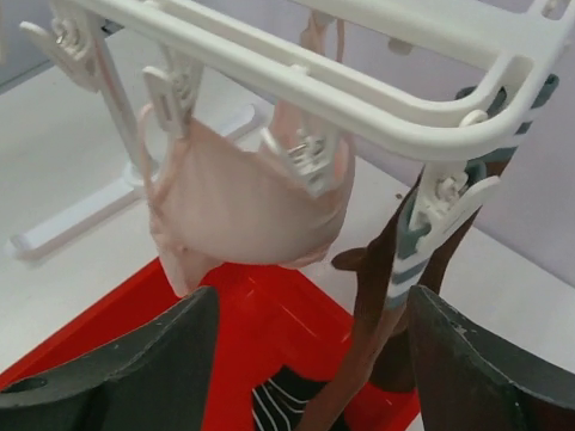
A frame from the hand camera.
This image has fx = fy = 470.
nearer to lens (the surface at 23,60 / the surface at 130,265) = The surface at 130,265.
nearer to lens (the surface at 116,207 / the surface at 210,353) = The surface at 210,353.
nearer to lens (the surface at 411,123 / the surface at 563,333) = The surface at 411,123.
